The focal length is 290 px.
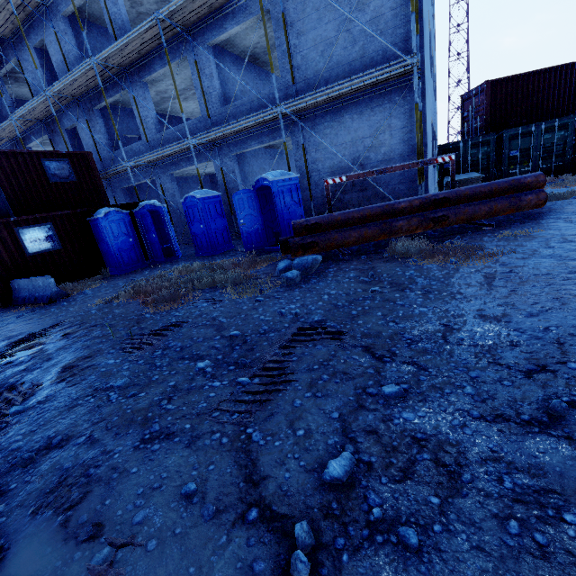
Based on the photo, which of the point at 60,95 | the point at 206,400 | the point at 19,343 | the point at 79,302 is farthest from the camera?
the point at 60,95

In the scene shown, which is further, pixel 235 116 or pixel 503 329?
pixel 235 116

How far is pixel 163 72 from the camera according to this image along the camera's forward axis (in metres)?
12.8

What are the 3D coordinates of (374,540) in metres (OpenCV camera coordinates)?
(0.44, 1.29, 1.47)

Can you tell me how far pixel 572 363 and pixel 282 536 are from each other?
104 inches

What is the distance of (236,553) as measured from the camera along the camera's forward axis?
5.01 feet

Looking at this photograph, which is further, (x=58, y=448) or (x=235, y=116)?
(x=235, y=116)

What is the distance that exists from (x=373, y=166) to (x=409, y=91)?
230cm

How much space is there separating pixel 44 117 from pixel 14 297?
1373 cm

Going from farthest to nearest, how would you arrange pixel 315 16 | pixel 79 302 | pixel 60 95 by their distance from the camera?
1. pixel 60 95
2. pixel 315 16
3. pixel 79 302

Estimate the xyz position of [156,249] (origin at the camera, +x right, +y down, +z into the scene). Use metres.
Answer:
(-5.20, -1.51, 11.37)

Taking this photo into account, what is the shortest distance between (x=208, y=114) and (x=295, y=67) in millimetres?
4080

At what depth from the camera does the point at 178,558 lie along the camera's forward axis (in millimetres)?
1565

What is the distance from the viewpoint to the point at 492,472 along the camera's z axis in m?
1.67

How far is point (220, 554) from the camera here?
1535mm

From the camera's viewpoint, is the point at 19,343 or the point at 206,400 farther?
the point at 19,343

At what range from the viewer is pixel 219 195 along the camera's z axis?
1129cm

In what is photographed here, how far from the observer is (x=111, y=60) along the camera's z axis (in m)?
12.2

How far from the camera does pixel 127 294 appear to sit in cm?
712

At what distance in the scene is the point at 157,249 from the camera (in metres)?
11.3

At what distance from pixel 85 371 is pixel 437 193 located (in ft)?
27.0

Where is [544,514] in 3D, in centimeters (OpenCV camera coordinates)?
(128, 113, 144)

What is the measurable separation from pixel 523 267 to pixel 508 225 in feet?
11.1
